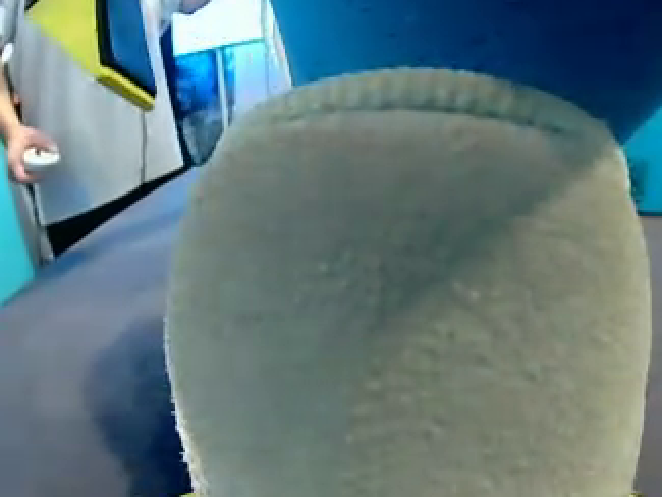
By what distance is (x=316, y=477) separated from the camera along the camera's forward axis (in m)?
0.046

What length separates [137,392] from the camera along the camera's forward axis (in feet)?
0.658

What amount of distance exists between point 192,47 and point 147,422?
79.15 inches

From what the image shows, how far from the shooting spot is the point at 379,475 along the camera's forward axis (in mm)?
44

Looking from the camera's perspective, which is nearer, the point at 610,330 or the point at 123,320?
the point at 610,330

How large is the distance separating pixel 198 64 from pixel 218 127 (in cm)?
35.0

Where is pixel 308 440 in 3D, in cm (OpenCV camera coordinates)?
(-0.3, 2.2, 4.7)

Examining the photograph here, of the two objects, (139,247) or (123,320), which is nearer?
(123,320)

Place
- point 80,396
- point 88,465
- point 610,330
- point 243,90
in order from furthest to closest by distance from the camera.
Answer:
point 243,90, point 80,396, point 88,465, point 610,330

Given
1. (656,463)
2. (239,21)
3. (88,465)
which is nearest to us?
(656,463)

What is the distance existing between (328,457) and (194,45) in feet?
6.938

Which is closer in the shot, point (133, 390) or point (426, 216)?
point (426, 216)

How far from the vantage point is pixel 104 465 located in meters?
0.153

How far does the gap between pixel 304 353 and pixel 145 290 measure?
0.317m

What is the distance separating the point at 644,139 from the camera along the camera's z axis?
13.61 inches

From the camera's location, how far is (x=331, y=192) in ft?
0.160

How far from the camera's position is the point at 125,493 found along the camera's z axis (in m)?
0.137

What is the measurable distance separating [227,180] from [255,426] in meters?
0.031

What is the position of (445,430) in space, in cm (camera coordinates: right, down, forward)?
(1.2, 2.0, 4.4)

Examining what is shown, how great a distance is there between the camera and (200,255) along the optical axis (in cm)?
5.5

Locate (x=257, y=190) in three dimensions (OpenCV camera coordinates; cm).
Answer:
(-0.9, -0.7, 5.2)

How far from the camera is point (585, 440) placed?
0.043 m

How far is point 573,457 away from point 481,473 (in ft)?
0.042
